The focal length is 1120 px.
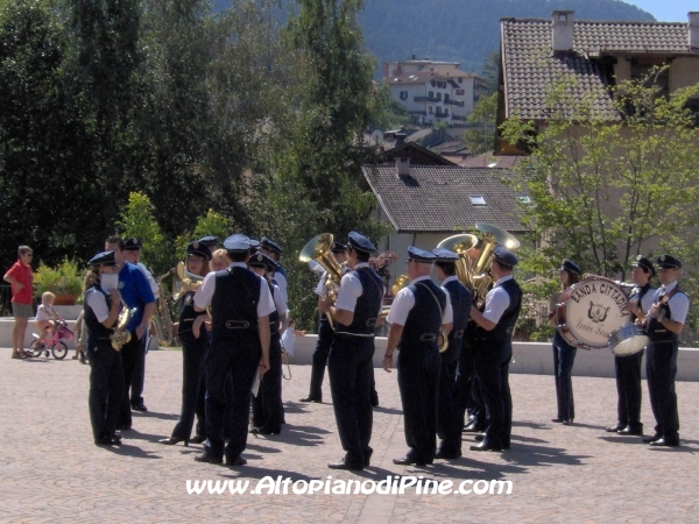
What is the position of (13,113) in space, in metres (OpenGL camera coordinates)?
(-10.71, 4.73, -35.69)

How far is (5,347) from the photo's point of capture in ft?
68.5

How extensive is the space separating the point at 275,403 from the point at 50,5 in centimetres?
2743

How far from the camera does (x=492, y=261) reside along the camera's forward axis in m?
10.7

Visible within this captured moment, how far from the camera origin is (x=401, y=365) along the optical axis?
30.8ft

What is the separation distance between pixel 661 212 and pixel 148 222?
10764mm

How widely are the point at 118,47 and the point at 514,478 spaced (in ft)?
90.0

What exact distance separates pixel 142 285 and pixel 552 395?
6603mm

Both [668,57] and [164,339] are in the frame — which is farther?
[668,57]

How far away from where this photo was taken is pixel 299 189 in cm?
3959

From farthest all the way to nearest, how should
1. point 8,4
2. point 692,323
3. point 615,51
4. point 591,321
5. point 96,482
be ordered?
point 8,4, point 615,51, point 692,323, point 591,321, point 96,482

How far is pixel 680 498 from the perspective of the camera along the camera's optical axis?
8383mm

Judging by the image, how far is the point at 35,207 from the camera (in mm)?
36375

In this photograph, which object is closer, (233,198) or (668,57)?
(668,57)

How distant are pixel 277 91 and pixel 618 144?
14918 millimetres

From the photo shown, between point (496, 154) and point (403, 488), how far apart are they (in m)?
24.0

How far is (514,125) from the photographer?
77.3 ft

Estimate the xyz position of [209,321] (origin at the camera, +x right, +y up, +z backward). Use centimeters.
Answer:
(-126, -54, -1009)

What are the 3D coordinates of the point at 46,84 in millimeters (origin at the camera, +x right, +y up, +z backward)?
(-9592, 5615, -35406)

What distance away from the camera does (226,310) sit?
8.99m

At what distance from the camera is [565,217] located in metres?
22.8

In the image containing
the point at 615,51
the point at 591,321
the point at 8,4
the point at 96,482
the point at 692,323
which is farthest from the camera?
the point at 8,4

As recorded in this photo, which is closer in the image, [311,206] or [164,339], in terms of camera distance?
[164,339]
